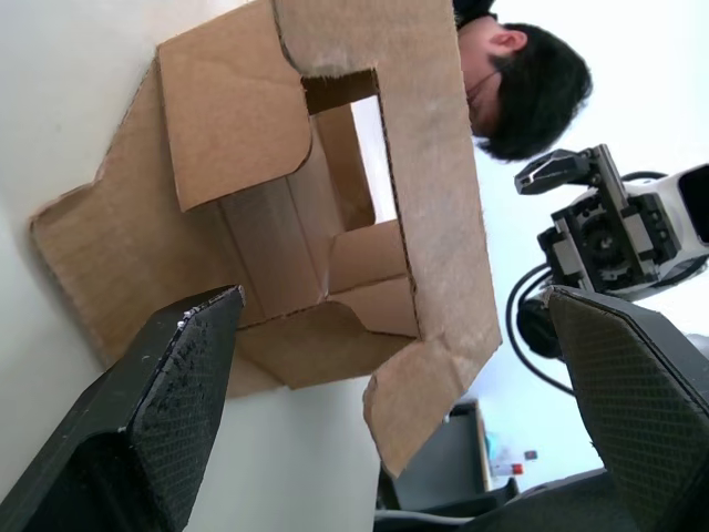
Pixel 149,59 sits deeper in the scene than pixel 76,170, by 29 millimeters.
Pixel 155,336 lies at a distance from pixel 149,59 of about 90 millimeters.
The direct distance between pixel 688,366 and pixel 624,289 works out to 208 millimeters.
